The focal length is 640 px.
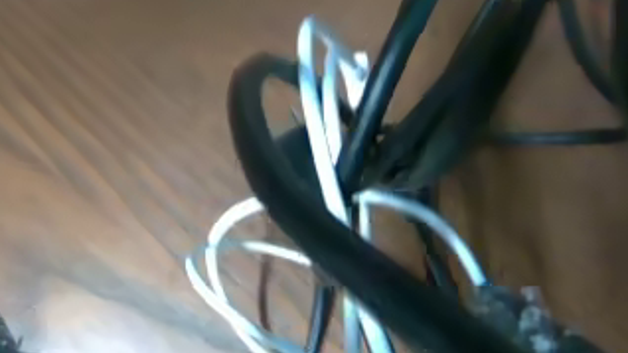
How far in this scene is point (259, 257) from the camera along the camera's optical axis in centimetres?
24.7

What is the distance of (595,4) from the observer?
0.269 m

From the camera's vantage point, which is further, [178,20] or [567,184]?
[178,20]

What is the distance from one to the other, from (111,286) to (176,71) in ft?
0.305

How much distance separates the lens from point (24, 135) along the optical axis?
26.3cm

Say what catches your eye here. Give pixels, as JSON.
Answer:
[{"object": "thick cord", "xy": [435, 312]}]

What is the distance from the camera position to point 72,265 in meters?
0.248

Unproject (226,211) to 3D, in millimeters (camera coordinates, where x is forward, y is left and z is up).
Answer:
(252, 35, -14)

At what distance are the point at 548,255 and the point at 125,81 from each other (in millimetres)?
180

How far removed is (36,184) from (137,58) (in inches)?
2.71

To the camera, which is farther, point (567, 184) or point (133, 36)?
point (133, 36)

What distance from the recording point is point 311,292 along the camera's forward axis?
9.60 inches

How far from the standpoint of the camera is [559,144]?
0.837 feet

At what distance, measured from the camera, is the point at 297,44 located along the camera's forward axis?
0.267 meters

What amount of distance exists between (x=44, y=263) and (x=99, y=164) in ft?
0.149

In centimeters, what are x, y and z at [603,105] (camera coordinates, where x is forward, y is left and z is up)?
(25.9, -10.9, 2.8)

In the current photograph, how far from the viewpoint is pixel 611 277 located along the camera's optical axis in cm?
24.3
